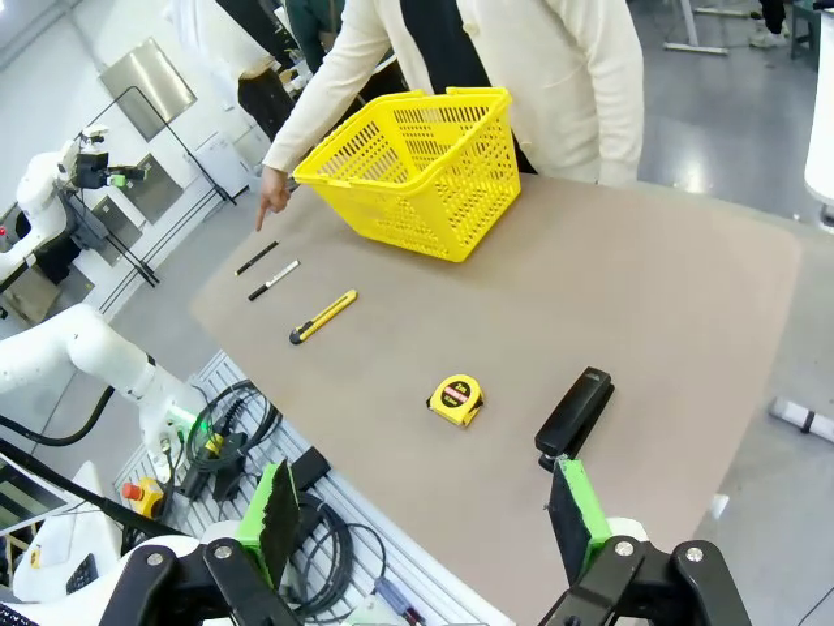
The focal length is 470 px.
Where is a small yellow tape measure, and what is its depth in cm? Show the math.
Position in the image: (456, 401)
Opposite edges: (445, 417), (472, 378)
Span in pixels = √((472 - 445)² + (417 - 378)²) = 47 px
Real span ≈ 6.0 cm
Depth = focal length · real span / span in pixels = 470 · 6.0 / 47 = 60.0 cm
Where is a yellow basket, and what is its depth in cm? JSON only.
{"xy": [388, 166], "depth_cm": 93.1}
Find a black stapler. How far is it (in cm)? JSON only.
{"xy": [571, 420], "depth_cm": 45.8}
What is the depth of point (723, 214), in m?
0.565
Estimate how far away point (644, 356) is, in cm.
50.9
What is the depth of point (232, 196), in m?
4.302
